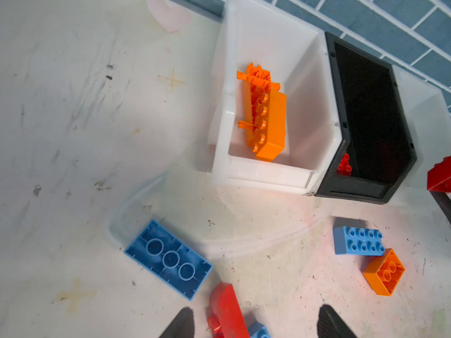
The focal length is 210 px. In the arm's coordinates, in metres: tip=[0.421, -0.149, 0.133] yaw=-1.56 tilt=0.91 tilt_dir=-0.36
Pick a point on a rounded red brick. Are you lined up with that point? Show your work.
Rounded red brick: pixel (226, 316)
Spot straight below the gripper: (201, 291)
Gap right in the picture ~ 0.017 m
Gap up in the picture ~ -0.016 m
Picture right, in the arm's axes = (cos(yaw), sin(yaw)) = (cos(-1.56), sin(-1.56)) = (0.011, -1.000)
Picture up, in the arm's axes = (-sin(yaw), cos(yaw)) = (1.000, 0.011)
Move = gap right * picture right + gap up * picture up = 0.017 * (0.011, -1.000) + (-0.016) * (1.000, 0.011) = (-0.016, -0.017) m
Target = tip + move = (0.421, -0.149) + (-0.016, -0.017) = (0.405, -0.166) m
Length of the move = sqrt((-0.016)**2 + (-0.017)**2) = 0.023 m
Lined up (within 0.02 m)? 0.023 >= 0.02, so no
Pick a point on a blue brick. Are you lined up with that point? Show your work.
Blue brick: pixel (358, 240)
Spot straight below the gripper: (201, 291)
Gap right in the picture ~ 0.187 m
Gap up in the picture ~ 0.049 m
Picture right, in the arm's axes = (cos(yaw), sin(yaw)) = (cos(-1.56), sin(-1.56)) = (0.011, -1.000)
Picture up, in the arm's axes = (-sin(yaw), cos(yaw)) = (1.000, 0.011)
Move = gap right * picture right + gap up * picture up = 0.187 * (0.011, -1.000) + 0.049 * (1.000, 0.011) = (0.051, -0.186) m
Target = tip + move = (0.421, -0.149) + (0.051, -0.186) = (0.472, -0.335) m
Length of the move = sqrt(0.051**2 + (-0.186)**2) = 0.193 m
Lined up (within 0.02 m)? 0.193 >= 0.02, so no
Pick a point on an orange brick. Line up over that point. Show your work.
Orange brick: pixel (385, 273)
Spot straight below the gripper: (201, 291)
Gap right in the picture ~ 0.227 m
Gap up in the picture ~ 0.014 m
Picture right, in the arm's axes = (cos(yaw), sin(yaw)) = (cos(-1.56), sin(-1.56)) = (0.011, -1.000)
Picture up, in the arm's axes = (-sin(yaw), cos(yaw)) = (1.000, 0.011)
Move = gap right * picture right + gap up * picture up = 0.227 * (0.011, -1.000) + 0.014 * (1.000, 0.011) = (0.016, -0.227) m
Target = tip + move = (0.421, -0.149) + (0.016, -0.227) = (0.437, -0.376) m
Length of the move = sqrt(0.016**2 + (-0.227)**2) = 0.228 m
Lined up already (within 0.02 m)? 0.228 >= 0.02, so no
